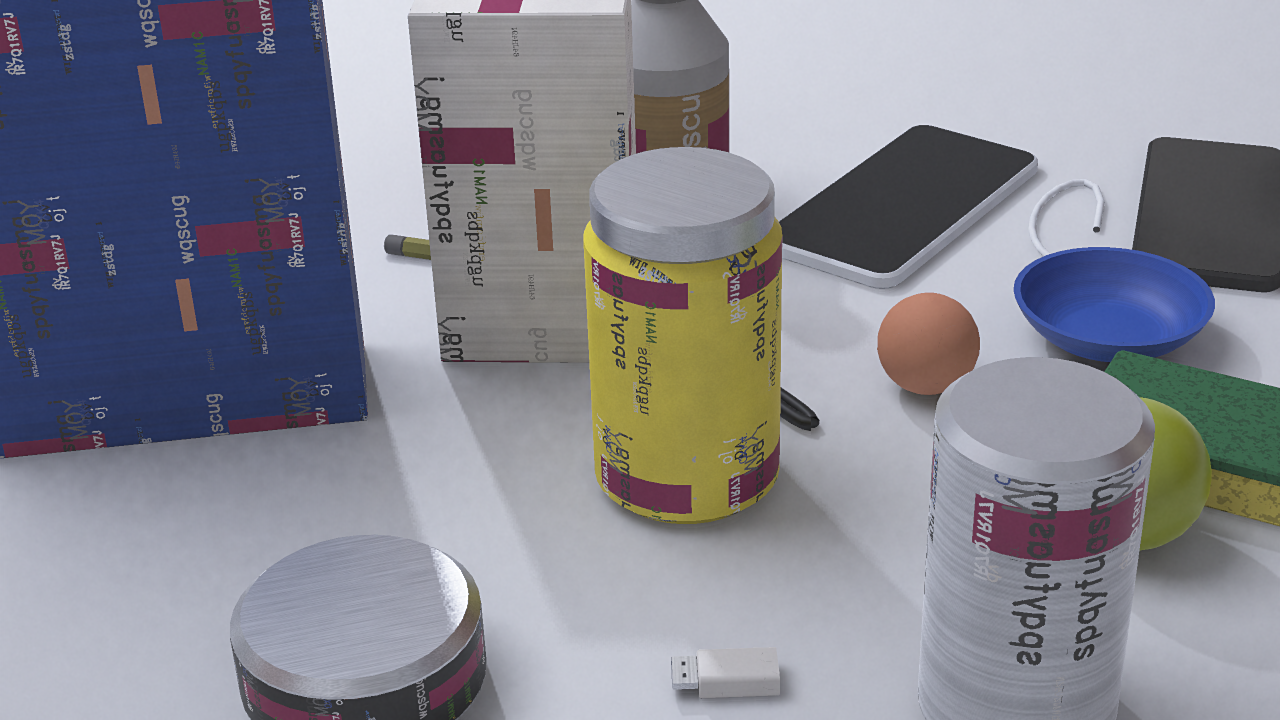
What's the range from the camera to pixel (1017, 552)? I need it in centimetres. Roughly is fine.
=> Around 59 cm.
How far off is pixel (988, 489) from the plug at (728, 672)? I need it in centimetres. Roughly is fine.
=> Around 13 cm.
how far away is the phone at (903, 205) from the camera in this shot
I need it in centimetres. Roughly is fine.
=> Around 95 cm.
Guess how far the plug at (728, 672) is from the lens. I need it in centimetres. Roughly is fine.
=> Around 67 cm.
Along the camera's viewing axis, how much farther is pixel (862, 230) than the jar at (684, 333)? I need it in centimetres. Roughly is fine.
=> Around 23 cm.
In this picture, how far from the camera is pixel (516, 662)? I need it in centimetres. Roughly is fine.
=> Around 69 cm.
